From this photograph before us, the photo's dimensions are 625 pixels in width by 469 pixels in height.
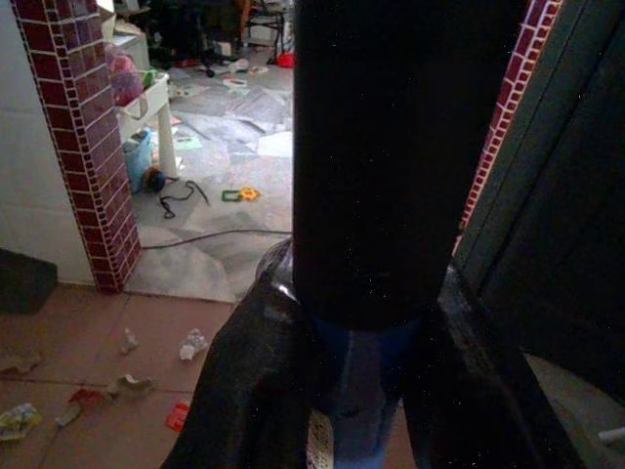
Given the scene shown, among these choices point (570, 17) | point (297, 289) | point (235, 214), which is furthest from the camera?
point (235, 214)

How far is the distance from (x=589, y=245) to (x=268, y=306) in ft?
3.326

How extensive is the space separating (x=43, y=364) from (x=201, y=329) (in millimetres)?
344

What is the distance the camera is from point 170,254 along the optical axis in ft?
4.002

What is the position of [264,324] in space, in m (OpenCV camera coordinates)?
(-0.008, 0.014, 0.060)

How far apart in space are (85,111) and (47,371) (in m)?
0.569

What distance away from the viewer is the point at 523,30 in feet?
2.518

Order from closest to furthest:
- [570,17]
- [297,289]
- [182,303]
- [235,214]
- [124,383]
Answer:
[297,289]
[570,17]
[124,383]
[182,303]
[235,214]

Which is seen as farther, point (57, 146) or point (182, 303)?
point (182, 303)

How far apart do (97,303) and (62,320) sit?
0.280ft

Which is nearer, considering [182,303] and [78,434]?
[78,434]

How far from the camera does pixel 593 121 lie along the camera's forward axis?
0.766 m

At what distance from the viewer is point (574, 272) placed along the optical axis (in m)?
0.912

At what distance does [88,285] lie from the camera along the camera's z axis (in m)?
1.079

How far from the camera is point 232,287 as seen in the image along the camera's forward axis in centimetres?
113.8

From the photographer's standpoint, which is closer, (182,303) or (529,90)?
(529,90)

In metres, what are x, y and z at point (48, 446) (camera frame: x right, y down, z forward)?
(-0.509, 0.415, 0.764)

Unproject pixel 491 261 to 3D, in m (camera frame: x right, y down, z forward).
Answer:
(0.449, 0.082, 1.009)

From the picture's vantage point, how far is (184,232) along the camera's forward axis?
1313 mm

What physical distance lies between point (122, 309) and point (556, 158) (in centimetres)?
107.7

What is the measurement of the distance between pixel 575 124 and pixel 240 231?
97.4 centimetres

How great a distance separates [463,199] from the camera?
0.205 ft

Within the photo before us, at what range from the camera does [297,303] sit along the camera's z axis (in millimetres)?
65
